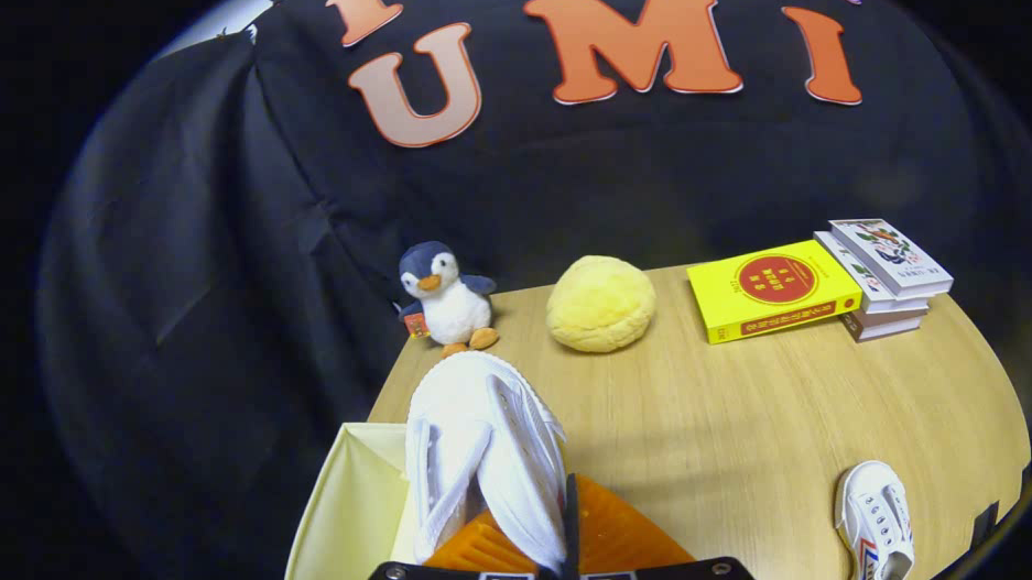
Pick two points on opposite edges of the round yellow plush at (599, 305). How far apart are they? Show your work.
Real size ~ 14.9 cm
Opposite edges: (555, 286), (648, 328)
Size in pixels = sqrt((648 - 555)**2 + (328 - 286)**2) = 102 px
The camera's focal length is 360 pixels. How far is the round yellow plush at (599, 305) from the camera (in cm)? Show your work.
Distance = focal length * real size / size in pixels = 360 * 14.9 / 102 = 52.6 cm
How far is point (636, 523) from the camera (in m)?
0.101
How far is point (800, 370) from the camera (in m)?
0.415
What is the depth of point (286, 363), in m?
0.750
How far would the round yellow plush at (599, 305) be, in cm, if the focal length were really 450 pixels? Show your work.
Distance = focal length * real size / size in pixels = 450 * 14.9 / 102 = 65.7 cm
